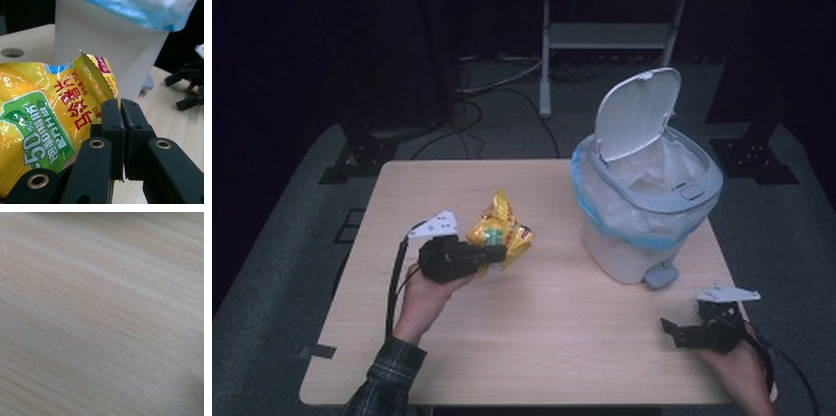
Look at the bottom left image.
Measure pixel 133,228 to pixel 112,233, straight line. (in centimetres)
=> Approximately 0.8 cm.
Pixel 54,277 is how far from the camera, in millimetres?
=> Around 118 mm.
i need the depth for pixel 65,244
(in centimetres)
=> Somewhere near 12.5 cm.
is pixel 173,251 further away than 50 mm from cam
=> yes
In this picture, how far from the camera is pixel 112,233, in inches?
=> Estimated at 5.1 in.
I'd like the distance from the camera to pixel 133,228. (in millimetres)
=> Estimated at 133 mm.
